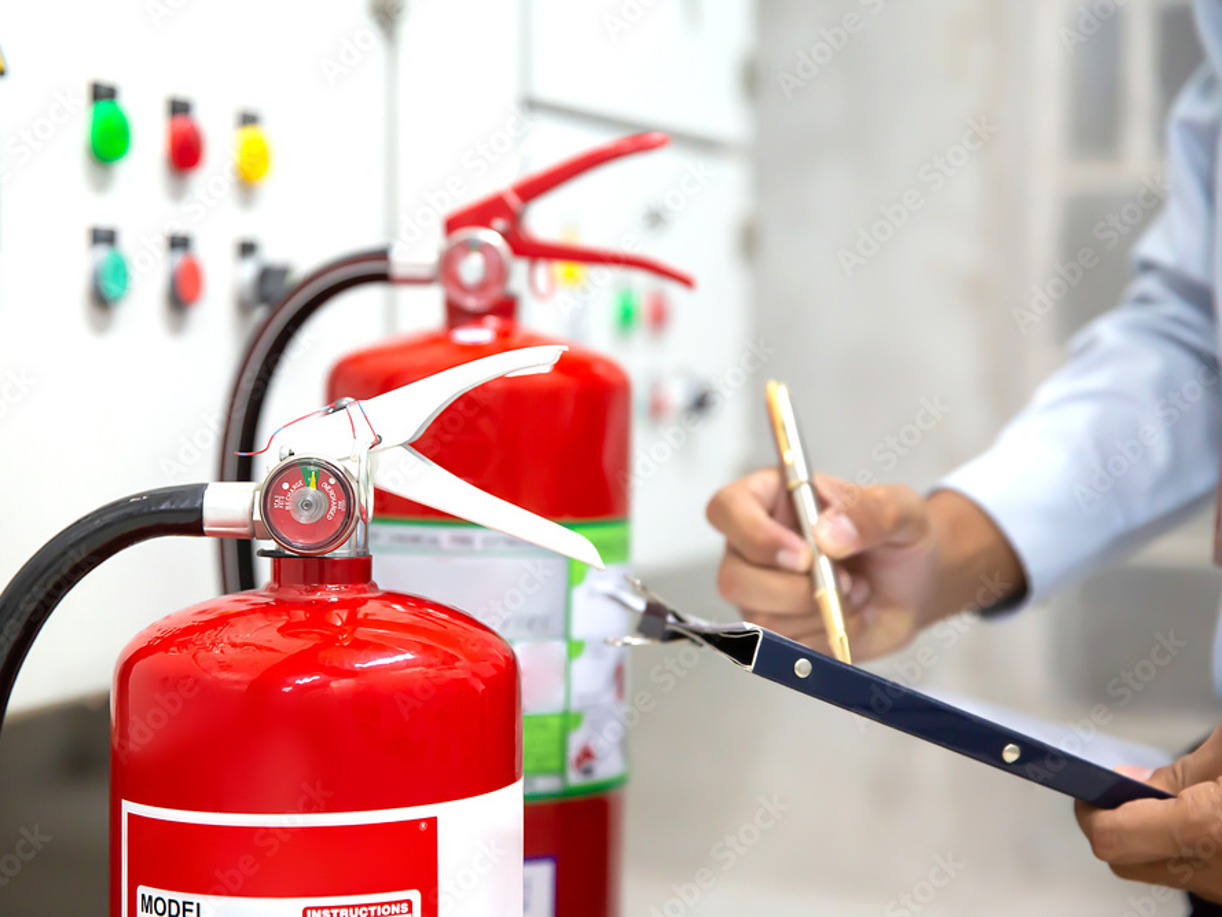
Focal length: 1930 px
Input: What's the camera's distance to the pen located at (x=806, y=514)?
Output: about 91.7 cm
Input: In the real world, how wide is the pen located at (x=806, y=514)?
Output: about 0.9 cm
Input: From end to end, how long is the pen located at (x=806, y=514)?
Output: about 13.5 cm
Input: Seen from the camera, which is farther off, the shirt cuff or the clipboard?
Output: the shirt cuff
